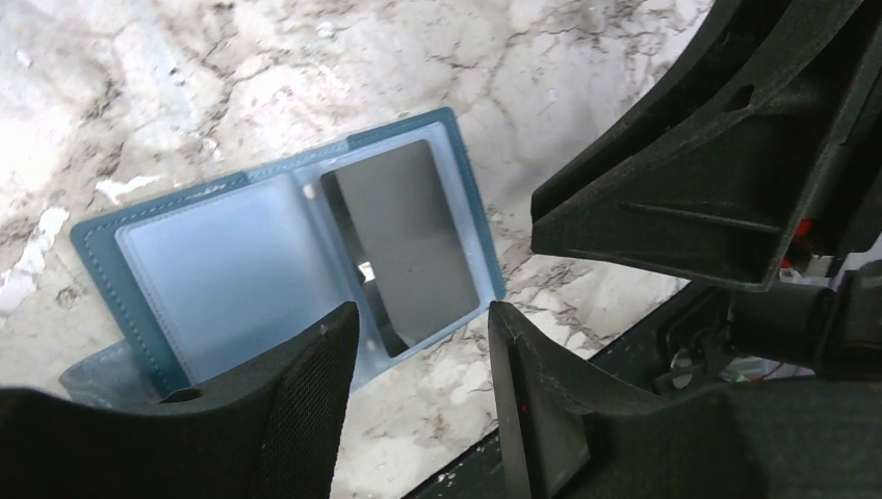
sideways move to the card holder at pixel <225, 262> (millimetres)	72 to the left
viewer distance to the card holder at pixel <225, 262> (millimetres)	163
